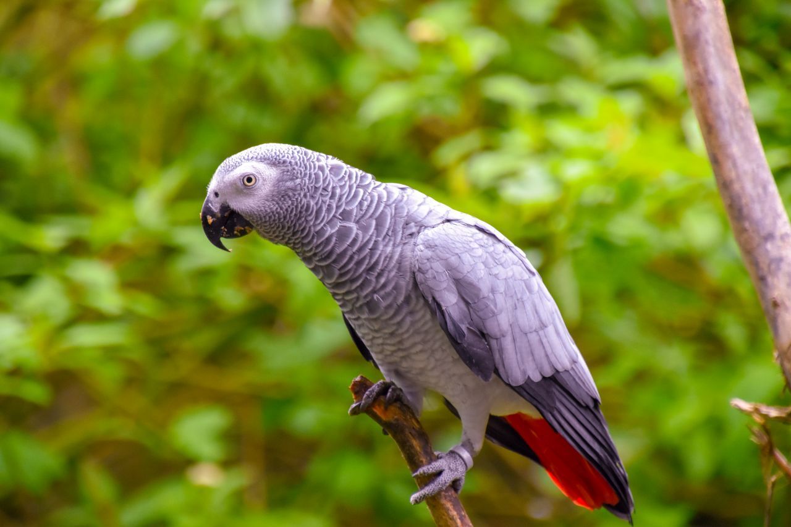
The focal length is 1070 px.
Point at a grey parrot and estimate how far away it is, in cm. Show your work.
Pixel: (432, 314)
Edge pixels: (248, 149), (631, 498)
Size in the image = √((631 − 248)² + (498 − 149)²) = 518 px
True size ≈ 32.0 cm
Distance = focal length × true size / size in the image = 1070 × 32.0 / 518 = 66.1 cm
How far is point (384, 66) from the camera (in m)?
0.959
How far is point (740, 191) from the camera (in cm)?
62.3
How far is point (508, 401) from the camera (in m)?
0.695
